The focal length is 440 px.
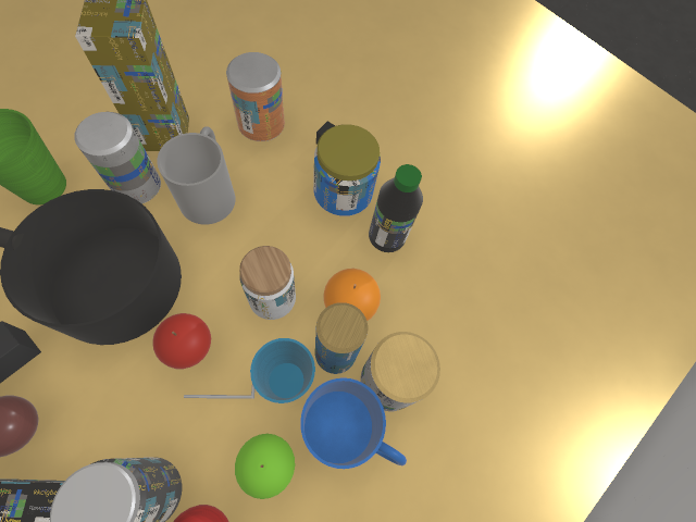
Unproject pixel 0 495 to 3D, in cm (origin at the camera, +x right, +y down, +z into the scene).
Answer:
(-35.3, 23.8, 44.8)

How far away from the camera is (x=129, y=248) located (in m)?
0.599

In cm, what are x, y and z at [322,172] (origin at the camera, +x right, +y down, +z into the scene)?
(-3.3, -11.5, 57.4)

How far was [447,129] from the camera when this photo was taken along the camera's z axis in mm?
730

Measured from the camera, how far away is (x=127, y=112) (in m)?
0.591

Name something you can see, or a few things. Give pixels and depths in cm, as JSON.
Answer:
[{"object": "cup", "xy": [28, 165], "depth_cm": 54.6}, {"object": "can", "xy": [401, 370], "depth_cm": 45.7}, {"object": "jar", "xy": [346, 170], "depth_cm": 55.7}, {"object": "box", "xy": [134, 67], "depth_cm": 52.5}]

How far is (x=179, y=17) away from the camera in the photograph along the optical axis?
78.3 cm

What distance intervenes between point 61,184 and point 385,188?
0.456 meters

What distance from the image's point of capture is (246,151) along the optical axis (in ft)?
2.236

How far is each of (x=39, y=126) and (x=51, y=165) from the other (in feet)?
0.443

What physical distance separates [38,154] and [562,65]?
2.805ft

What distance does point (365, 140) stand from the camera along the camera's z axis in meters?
0.578

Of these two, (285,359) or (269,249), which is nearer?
(269,249)

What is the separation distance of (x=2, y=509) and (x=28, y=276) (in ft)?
0.812

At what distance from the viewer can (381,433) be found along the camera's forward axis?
1.488 ft

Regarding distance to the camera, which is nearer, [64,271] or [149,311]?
[149,311]

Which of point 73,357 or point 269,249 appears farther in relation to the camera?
point 73,357

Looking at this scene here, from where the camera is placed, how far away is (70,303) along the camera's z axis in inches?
22.17
